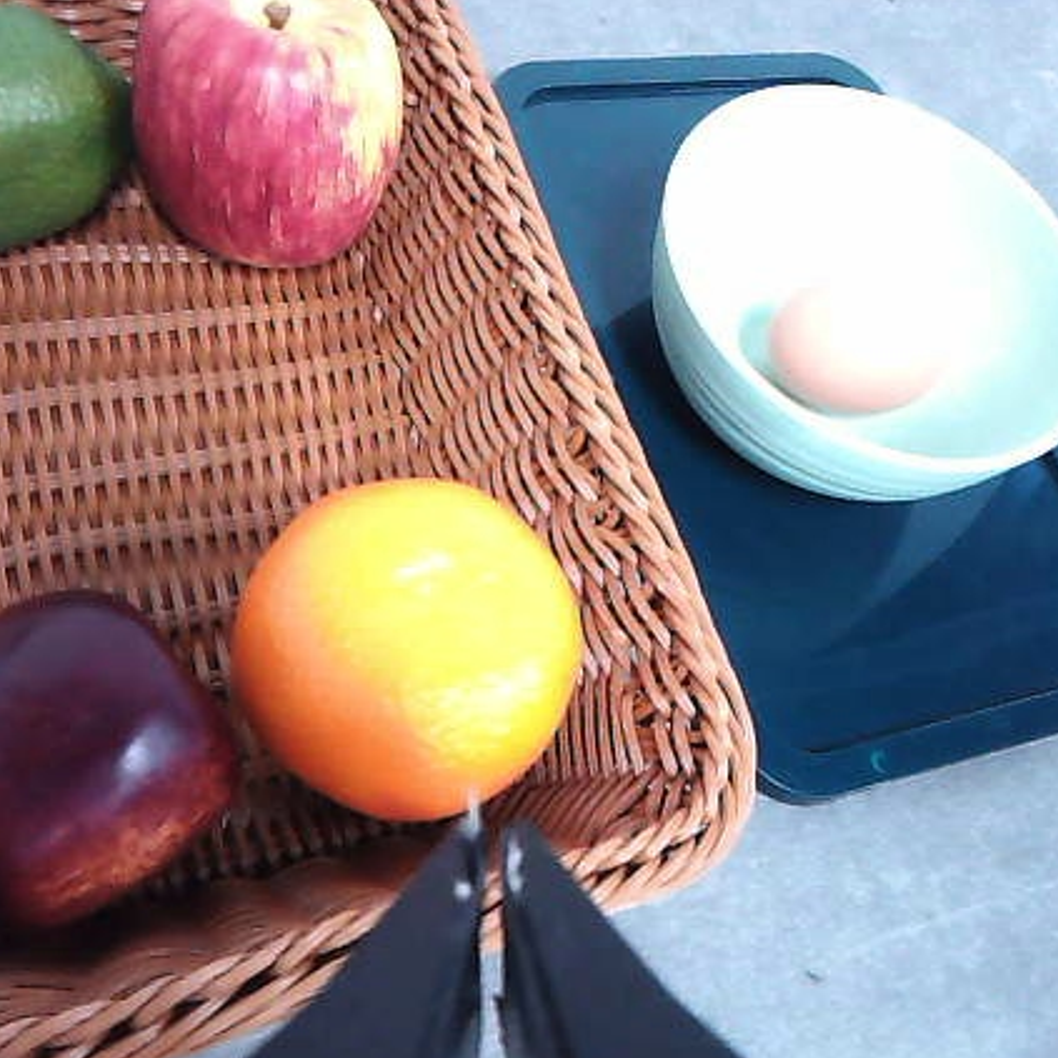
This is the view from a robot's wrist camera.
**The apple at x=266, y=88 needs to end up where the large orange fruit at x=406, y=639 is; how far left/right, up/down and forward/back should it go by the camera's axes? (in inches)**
1.5 inches to the right; 5.2 inches down; 1.7 inches back.

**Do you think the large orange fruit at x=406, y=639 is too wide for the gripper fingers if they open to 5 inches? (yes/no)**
No.

